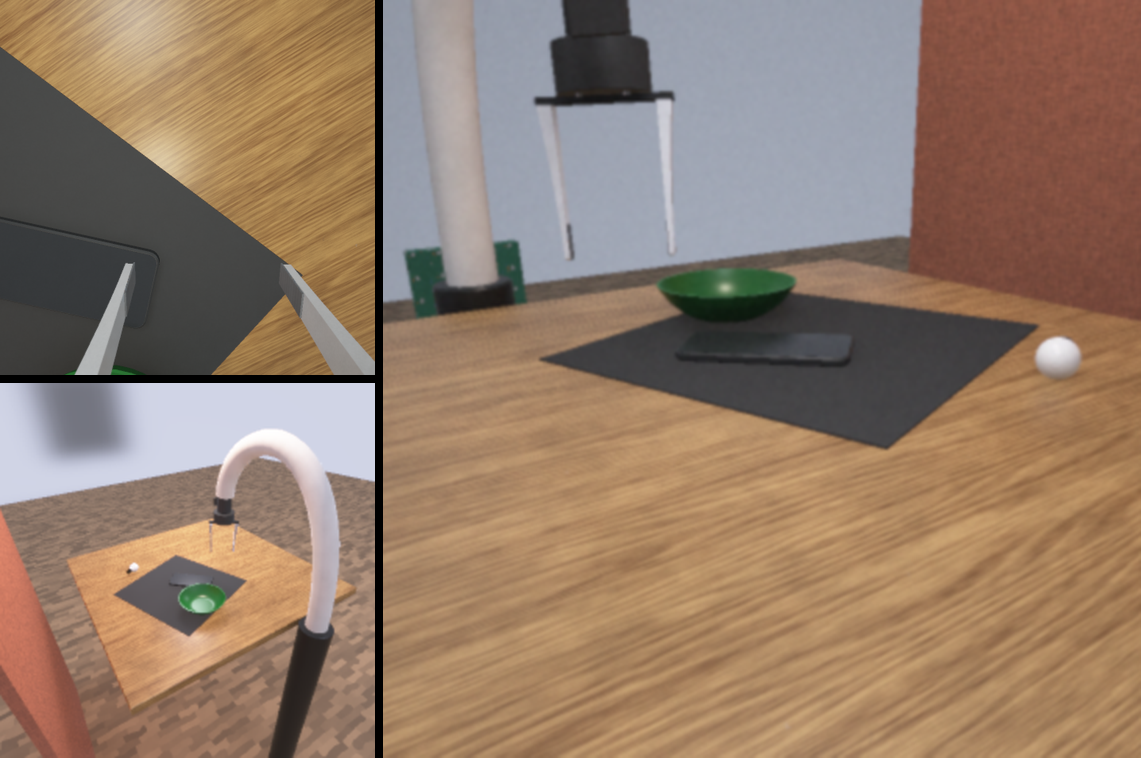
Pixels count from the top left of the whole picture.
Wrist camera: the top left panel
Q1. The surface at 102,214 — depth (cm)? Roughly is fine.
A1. It's 24 cm away.

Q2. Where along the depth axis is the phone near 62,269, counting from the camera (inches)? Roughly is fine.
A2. Looks like 10 in.

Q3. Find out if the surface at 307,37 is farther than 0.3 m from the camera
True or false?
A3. False.

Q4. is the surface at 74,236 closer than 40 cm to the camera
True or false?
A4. True.

